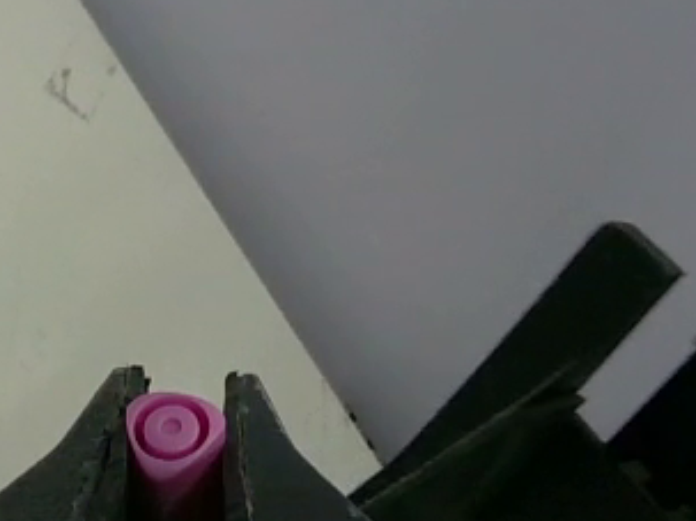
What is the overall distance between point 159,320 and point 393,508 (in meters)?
0.453

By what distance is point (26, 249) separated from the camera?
0.564 meters

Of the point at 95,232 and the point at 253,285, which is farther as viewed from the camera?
the point at 253,285

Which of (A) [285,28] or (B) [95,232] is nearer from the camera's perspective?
(B) [95,232]

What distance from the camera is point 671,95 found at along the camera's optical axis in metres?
0.670

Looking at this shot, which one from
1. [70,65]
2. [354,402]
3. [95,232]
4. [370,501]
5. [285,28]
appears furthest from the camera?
[354,402]

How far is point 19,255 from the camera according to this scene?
21.85 inches

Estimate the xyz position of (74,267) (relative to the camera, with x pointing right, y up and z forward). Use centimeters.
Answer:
(-18.6, -0.5, 59.2)

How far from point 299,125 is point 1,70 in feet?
0.846

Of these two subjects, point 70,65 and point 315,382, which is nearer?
point 70,65

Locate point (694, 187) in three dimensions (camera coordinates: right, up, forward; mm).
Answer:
(253, 55, 687)

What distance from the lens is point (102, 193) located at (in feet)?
2.135

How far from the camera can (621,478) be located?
0.761 ft

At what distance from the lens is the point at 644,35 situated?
2.172ft

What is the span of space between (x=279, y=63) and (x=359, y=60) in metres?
0.071

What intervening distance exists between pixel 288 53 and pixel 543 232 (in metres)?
0.256

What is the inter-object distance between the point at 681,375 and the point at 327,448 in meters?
0.537

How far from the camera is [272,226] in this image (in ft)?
2.663

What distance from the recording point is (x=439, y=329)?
79.5cm

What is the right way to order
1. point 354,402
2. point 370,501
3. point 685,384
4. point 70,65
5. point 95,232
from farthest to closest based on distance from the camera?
point 354,402 → point 70,65 → point 95,232 → point 685,384 → point 370,501

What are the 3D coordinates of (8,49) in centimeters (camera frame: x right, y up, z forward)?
(-25.1, 15.6, 63.4)

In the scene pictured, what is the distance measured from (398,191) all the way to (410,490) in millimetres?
561

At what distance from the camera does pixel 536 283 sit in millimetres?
751
